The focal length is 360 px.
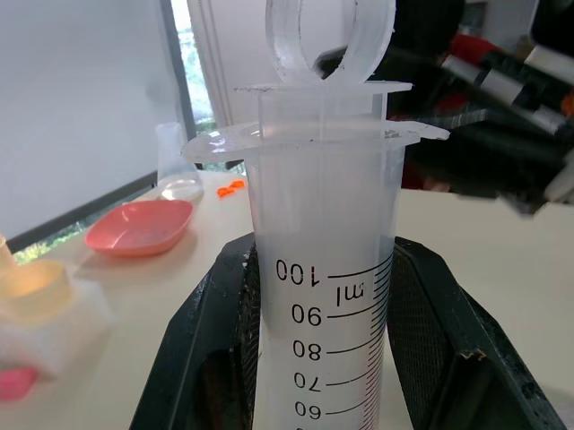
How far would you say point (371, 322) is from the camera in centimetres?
8.2

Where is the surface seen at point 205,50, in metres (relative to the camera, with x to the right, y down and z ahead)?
(-0.208, -0.426, 0.894)

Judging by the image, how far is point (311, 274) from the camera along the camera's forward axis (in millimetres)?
75

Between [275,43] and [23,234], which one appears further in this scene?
[23,234]

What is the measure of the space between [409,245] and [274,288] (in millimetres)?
33

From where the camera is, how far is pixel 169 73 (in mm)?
845

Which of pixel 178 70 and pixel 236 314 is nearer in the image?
pixel 236 314

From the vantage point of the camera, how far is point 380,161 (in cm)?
7.1

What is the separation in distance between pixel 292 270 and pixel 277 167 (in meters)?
0.022

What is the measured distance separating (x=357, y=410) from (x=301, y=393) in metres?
0.015

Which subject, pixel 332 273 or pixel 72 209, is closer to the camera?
pixel 332 273

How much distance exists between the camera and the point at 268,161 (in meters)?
0.072

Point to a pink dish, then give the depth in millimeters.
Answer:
(140, 226), 585 millimeters

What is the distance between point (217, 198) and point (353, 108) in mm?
616

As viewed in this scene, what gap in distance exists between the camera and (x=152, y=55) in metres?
0.803

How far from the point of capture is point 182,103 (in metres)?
0.873

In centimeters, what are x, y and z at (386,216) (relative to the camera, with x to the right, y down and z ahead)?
(2.1, 0.0, 7.6)

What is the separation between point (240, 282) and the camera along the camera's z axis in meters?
0.071
